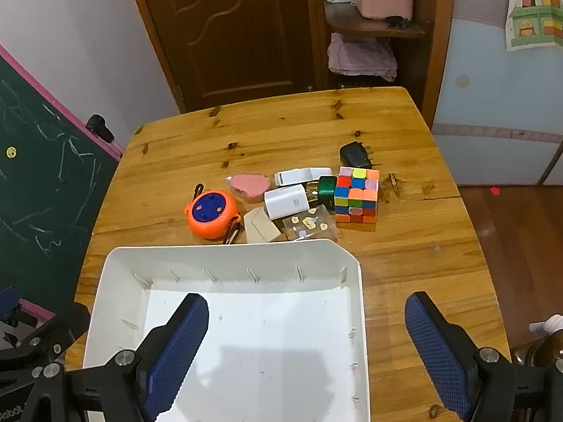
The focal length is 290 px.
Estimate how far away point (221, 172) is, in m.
0.489
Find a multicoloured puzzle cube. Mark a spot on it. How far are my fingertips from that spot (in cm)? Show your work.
Where the fingertips would meet: pixel (310, 297), depth ~ 12.9 cm
Multicoloured puzzle cube: pixel (356, 192), depth ~ 36.5 cm
Ahead = object depth - fingertip depth = 36.5 - 12.9 = 23.6 cm
Right of the fingertips ~ 6.1 cm
Down from the fingertips ~ -6.9 cm
Total distance = sqrt(ahead**2 + right**2 + down**2) = sqrt(23.6**2 + 6.1**2 + (-6.9)**2) = 25.3 cm
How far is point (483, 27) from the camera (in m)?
0.604
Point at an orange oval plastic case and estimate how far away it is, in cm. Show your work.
Location: (213, 209)
Edge pixels: (194, 232), (230, 195)
Size in pixels = sqrt((230 - 194)**2 + (232 - 195)**2) = 52 px
Physical size ~ 7.4 cm
Distance = focal length * physical size / size in pixels = 290 * 7.4 / 52 = 41.3 cm
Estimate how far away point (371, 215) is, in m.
0.384
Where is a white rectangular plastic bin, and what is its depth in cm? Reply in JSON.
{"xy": [270, 406], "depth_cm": 27.6}
